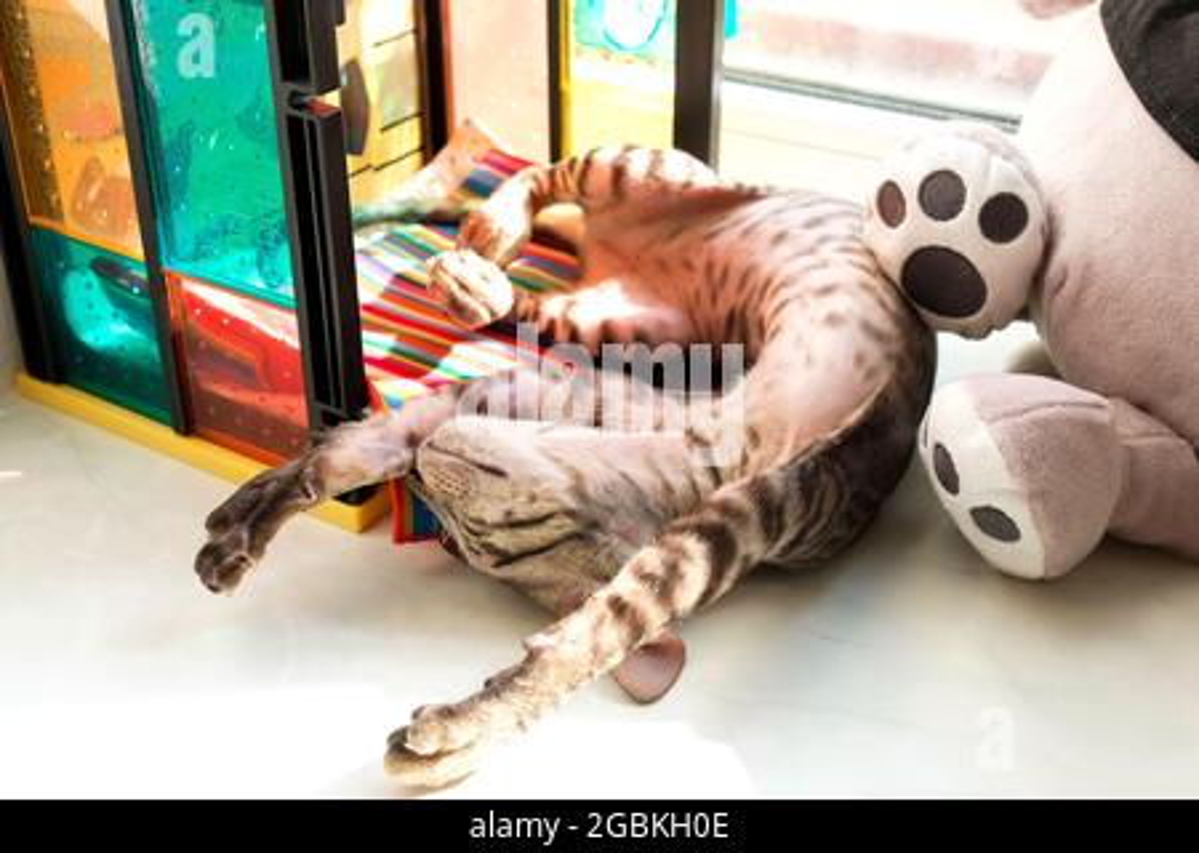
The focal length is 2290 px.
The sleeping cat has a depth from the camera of 1.26 m.
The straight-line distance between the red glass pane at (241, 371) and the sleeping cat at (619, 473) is 0.26 m.
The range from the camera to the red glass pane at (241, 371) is 1.38 m.
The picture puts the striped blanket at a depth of 1.44 m.
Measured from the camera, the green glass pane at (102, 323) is 1.45 m away.
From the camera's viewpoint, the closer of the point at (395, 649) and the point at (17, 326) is the point at (395, 649).
